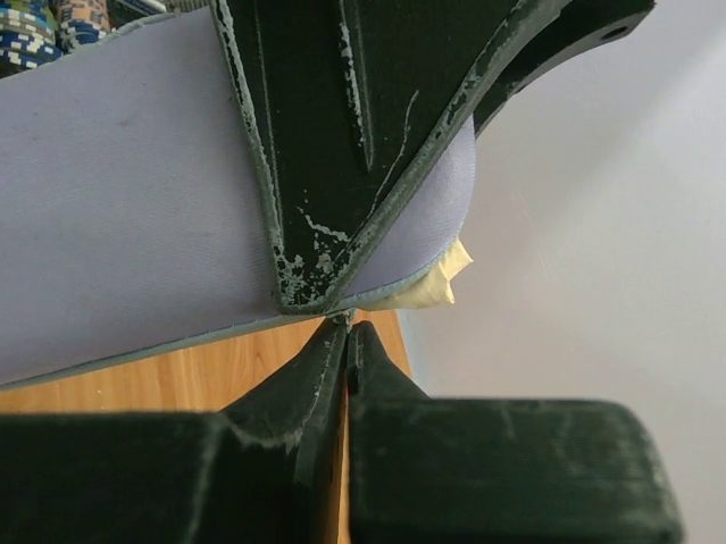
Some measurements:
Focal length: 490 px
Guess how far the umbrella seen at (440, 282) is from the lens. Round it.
Roughly 12 cm.
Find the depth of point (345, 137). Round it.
Roughly 10 cm.
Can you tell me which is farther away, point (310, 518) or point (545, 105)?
Point (545, 105).
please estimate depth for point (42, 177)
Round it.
Roughly 11 cm.
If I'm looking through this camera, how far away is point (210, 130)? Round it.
Roughly 11 cm.
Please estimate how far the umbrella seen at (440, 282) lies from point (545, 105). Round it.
Roughly 70 cm.
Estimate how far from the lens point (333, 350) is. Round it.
Roughly 11 cm.
